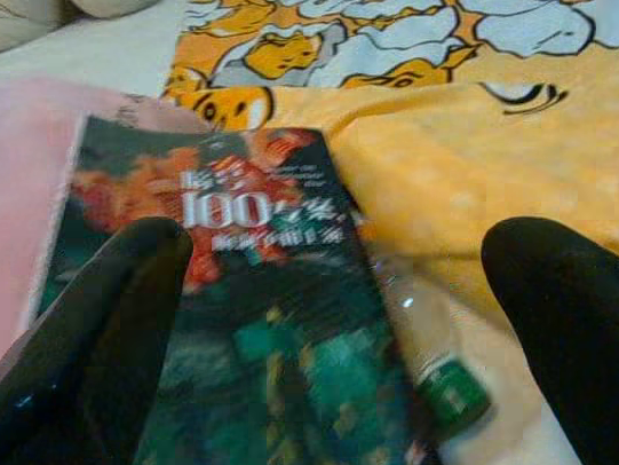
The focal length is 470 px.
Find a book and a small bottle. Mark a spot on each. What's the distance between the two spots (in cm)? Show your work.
Book: at (284, 381), depth ≈ 17.5 cm
Small bottle: at (457, 399), depth ≈ 19.3 cm
Gap across the image ≈ 7.2 cm
Depth gap = 19.3 − 17.5 = 1.8 cm
Straight-line distance = √(gap across the image² + depth gap²) = √(7.2² + 1.8²) = 7.4 cm
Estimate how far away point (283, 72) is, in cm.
52.6
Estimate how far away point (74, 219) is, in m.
0.201
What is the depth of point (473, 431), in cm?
19.6
